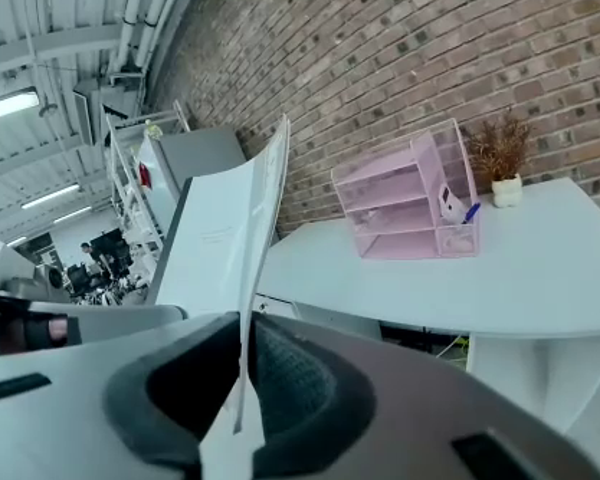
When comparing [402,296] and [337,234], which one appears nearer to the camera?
[402,296]

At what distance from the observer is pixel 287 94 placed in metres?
0.93

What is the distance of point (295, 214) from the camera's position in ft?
4.25

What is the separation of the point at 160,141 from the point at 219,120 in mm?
579

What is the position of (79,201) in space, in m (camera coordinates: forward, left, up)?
(2.825, 4.223, 0.613)

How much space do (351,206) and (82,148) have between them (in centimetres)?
400.3

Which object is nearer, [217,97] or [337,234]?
[337,234]

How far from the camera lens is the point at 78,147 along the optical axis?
184.0 centimetres

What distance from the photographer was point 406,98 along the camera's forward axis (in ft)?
2.25

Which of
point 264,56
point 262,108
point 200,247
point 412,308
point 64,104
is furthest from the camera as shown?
point 64,104

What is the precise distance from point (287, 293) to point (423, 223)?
42.9 centimetres

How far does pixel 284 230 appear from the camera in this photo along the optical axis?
4.663 ft

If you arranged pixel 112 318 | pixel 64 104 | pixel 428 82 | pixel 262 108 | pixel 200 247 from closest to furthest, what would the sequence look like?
1. pixel 112 318
2. pixel 200 247
3. pixel 428 82
4. pixel 262 108
5. pixel 64 104

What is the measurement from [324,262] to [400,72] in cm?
73.2

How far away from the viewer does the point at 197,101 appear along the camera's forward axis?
1.30m

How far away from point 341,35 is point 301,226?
38.88 inches

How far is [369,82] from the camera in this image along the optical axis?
0.72m

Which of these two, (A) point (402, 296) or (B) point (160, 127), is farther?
(B) point (160, 127)

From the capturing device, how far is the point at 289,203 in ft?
4.20

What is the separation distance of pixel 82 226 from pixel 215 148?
457.9 centimetres

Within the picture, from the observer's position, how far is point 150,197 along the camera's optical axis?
1085 mm

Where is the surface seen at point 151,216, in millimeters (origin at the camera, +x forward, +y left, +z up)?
(1242, 993, 140)

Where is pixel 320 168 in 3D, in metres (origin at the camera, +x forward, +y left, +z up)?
(1.050, -0.107, 0.346)
